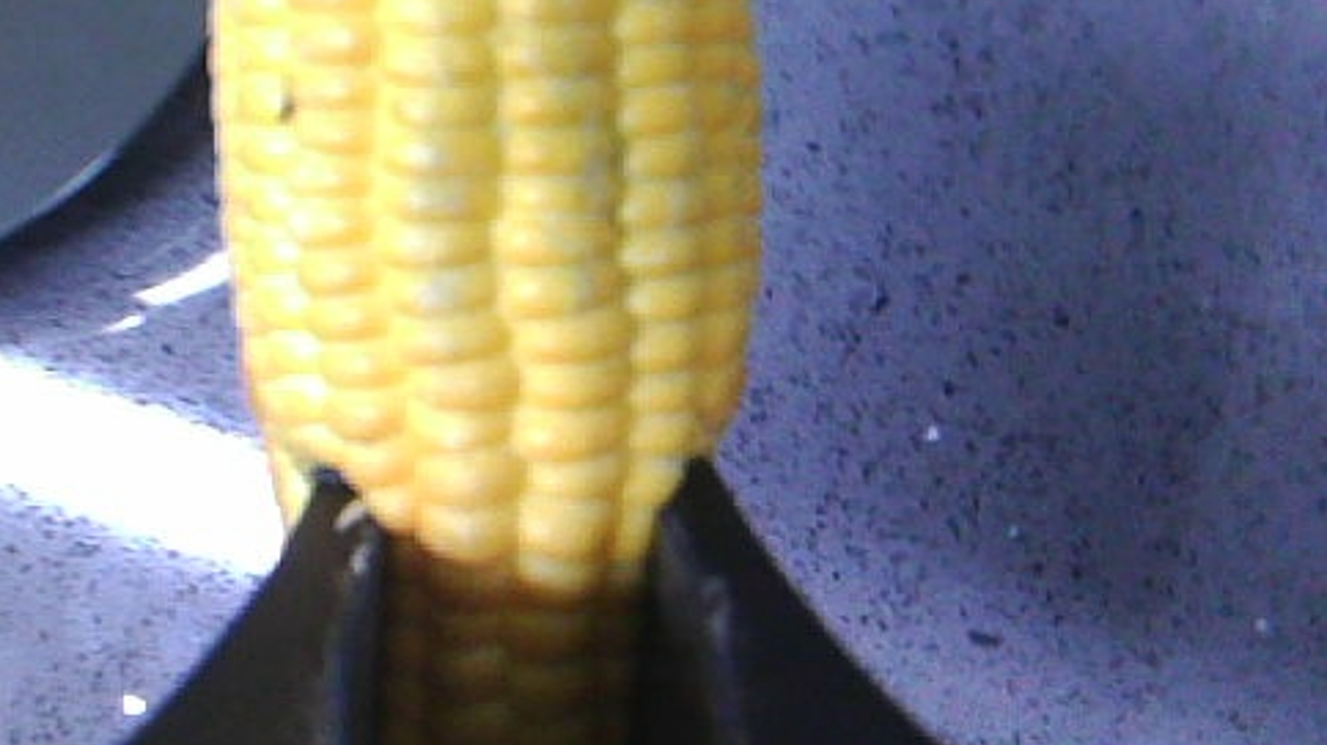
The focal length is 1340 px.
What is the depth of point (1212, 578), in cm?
26.2
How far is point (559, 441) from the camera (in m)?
0.093
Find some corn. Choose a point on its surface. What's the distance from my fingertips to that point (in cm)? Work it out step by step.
Where the fingertips would meet: pixel (493, 556), depth ≈ 11.7 cm
Corn: pixel (484, 56), depth ≈ 9.0 cm
Forward = object depth − fingertip depth = 9.0 − 11.7 = -2.7 cm
Right of the fingertips ≈ -0.1 cm
Down from the fingertips ≈ -4.1 cm
Distance = √(forward² + right² + down²) = √((-2.7)² + (-0.1)² + (-4.1)²) = 4.9 cm
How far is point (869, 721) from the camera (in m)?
0.075
